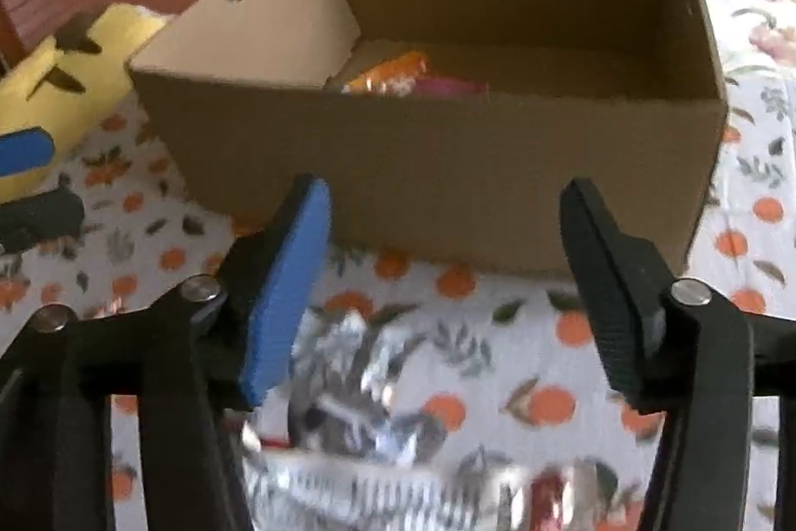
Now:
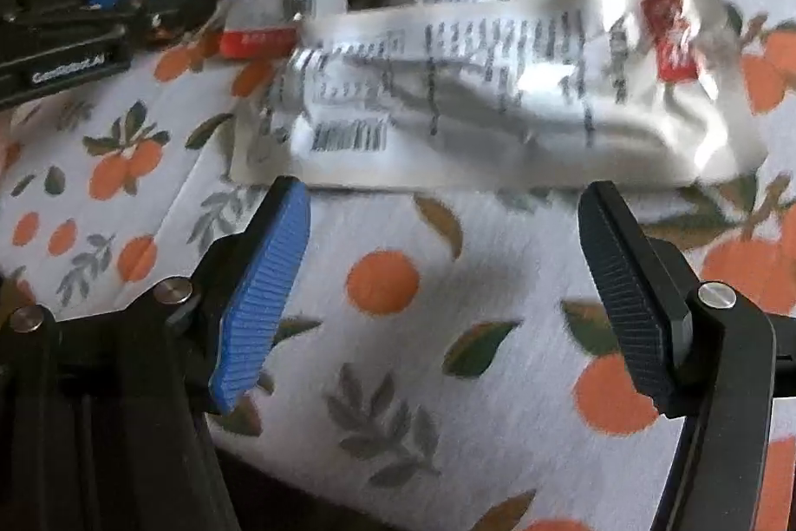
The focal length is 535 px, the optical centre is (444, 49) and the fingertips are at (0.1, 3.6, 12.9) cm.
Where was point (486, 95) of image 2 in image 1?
out of view
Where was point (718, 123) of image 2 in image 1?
out of view
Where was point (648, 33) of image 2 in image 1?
[528, 517]
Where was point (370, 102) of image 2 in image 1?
[307, 529]
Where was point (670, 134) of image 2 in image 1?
out of view
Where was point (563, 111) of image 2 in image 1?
out of view
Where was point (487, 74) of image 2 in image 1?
out of view
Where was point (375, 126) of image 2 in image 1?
out of view
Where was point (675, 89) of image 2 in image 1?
out of view
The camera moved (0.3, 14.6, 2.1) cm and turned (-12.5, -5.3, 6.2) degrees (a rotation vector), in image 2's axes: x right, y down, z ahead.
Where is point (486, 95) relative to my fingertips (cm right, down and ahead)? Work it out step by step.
Same point in image 1: out of view, so can't triangulate
Depth by eye ~ 15.0 cm
Right of the camera = (x - centre x) * depth / focal length = (486 - 444) * 15.0 / 535 = 1.2 cm
Down from the camera = (y - centre y) * depth / focal length = (95 - 49) * 15.0 / 535 = 1.3 cm
From the fingertips = (right, down, depth) - fingertips = (1.2, 1.3, 15.0) - (0.1, 3.6, 12.9) = (1.1, -2.3, 2.1) cm
Between the fingers? no
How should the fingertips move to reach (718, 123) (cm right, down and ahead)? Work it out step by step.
Same point in image 1: out of view, so can't triangulate
Depth by eye ~ 13.5 cm
Right of the camera ~ 7.7 cm
Down from the camera ~ 2.1 cm
From the fingertips = (right, down, depth) - fingertips = (7.7, 2.1, 13.5) - (0.1, 3.6, 12.9) = (7.6, -1.5, 0.6) cm
Between the fingers? no
